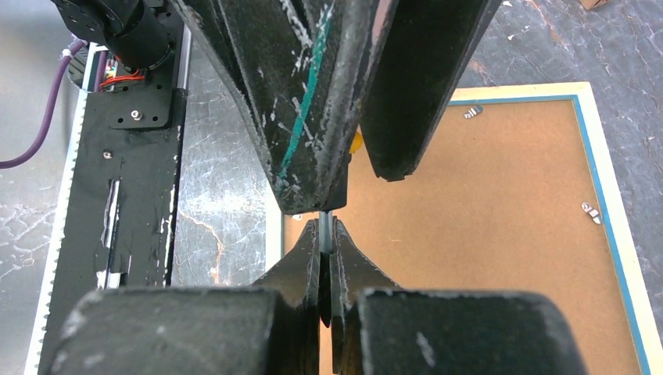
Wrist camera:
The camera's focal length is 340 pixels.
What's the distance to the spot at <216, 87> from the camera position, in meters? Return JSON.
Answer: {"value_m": 0.391}
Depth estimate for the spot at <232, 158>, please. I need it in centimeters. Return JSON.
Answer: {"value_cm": 36.7}
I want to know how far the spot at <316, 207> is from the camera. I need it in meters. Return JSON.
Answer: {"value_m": 0.080}
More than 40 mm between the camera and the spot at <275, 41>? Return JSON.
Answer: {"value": true}
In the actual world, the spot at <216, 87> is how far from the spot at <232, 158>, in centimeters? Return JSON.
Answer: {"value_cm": 9.1}
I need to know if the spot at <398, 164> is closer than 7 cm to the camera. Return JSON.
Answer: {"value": false}
